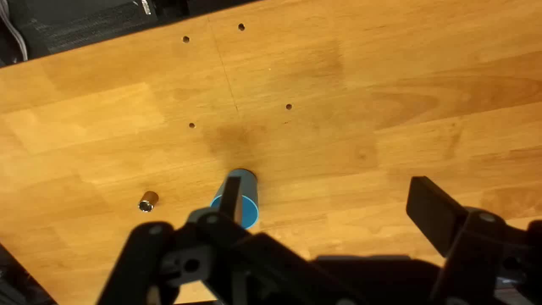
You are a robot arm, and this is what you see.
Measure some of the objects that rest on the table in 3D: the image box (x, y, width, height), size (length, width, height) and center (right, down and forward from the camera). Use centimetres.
- metal socket: [138, 191, 21, 22]; [2.5, 1.7, 3.5]; [-22.2, 8.7, 56.6] cm

